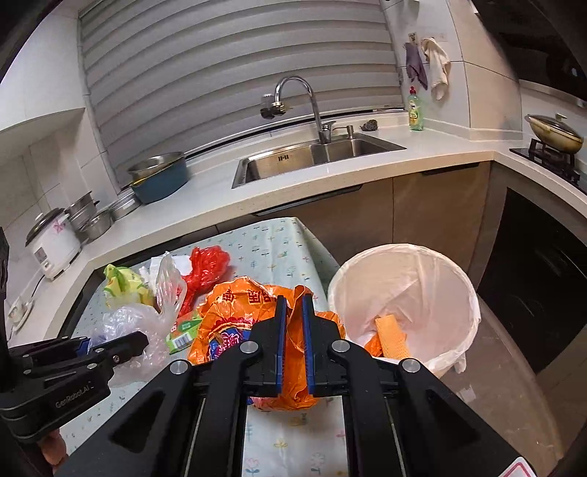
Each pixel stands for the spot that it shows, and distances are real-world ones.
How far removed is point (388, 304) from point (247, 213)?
0.404m

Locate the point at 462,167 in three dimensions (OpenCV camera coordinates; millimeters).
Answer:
(568, -270, 584)

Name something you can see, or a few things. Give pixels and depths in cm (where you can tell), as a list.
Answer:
- orange-yellow scrap [393,336]: 46.2 cm
- lined bin [404,305]: 45.9 cm
- table [279,451]
- orange bag [244,310]: 14.6 cm

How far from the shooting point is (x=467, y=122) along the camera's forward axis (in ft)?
2.073

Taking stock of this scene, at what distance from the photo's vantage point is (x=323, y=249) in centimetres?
61.9

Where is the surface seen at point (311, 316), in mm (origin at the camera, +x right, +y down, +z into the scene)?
(7, 31, 99)

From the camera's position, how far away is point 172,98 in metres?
0.805

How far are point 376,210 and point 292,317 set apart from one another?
588 mm

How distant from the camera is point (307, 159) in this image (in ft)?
3.218

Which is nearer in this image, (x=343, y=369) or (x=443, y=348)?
(x=343, y=369)

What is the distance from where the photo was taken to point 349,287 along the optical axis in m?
0.399

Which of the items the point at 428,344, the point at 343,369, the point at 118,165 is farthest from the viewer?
the point at 118,165

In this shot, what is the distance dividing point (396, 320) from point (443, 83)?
0.965 metres

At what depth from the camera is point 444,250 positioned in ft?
2.601

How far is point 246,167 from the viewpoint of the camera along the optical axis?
86.2 centimetres

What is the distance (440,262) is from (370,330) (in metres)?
0.248

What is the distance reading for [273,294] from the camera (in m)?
0.143

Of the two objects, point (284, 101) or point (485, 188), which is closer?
point (485, 188)
